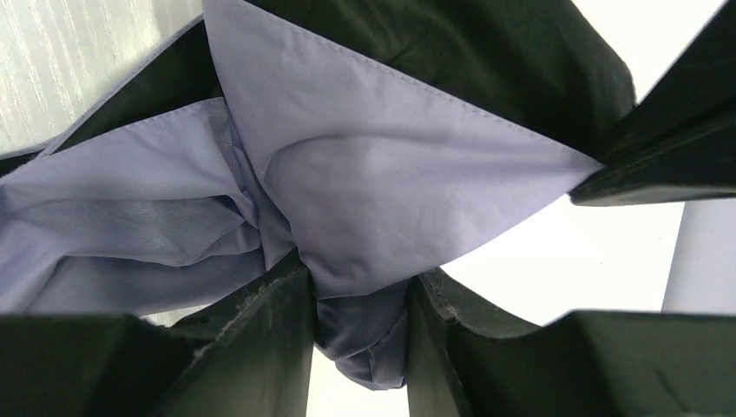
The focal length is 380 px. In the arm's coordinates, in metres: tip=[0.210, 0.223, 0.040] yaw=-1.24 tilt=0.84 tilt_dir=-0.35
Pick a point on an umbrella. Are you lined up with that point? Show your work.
Umbrella: at (391, 174)
Spot straight below the gripper: (318, 230)
Gap right in the picture ≈ -0.017 m (measured parallel to the ground, though from here the point appears right of the landing spot)
Gap up in the picture ≈ 0.040 m
Picture right, in the arm's axes = (cos(yaw), sin(yaw)) = (cos(-1.24), sin(-1.24)) = (0.325, -0.946)
Picture up, in the arm's axes = (-sin(yaw), cos(yaw)) = (0.946, 0.325)
Move = gap right * picture right + gap up * picture up = -0.017 * (0.325, -0.946) + 0.040 * (0.946, 0.325) = (0.032, 0.029) m
Goal = tip + move = (0.210, 0.223) + (0.032, 0.029) = (0.242, 0.252) m
Length of the move = sqrt(0.032^2 + 0.029^2) = 0.043 m
Lined up (within 0.02 m)? 0.043 >= 0.02, so no
